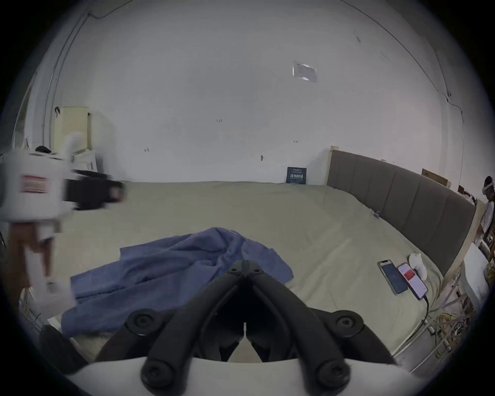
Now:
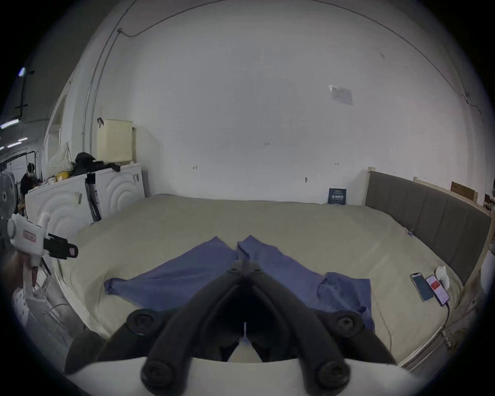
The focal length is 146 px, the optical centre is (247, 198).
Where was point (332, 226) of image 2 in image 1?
[285, 206]
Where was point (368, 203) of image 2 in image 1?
[329, 182]
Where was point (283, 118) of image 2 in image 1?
[238, 94]
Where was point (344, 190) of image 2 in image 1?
[304, 169]
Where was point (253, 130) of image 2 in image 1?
[205, 107]
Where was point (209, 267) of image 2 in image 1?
[139, 254]
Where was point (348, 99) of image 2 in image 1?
[312, 77]
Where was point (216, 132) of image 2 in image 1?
[167, 111]
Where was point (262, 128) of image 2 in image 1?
[215, 104]
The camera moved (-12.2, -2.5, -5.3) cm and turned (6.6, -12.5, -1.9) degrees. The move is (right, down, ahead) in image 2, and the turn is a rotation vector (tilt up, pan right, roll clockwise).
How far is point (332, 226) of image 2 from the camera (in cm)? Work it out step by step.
Match in image 1: (285, 206)
Lens distortion: too large to triangulate
Depth ~ 68.9 cm
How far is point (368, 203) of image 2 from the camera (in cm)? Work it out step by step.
Match in image 1: (329, 182)
Lens distortion: too large to triangulate
Depth ~ 97.0 cm
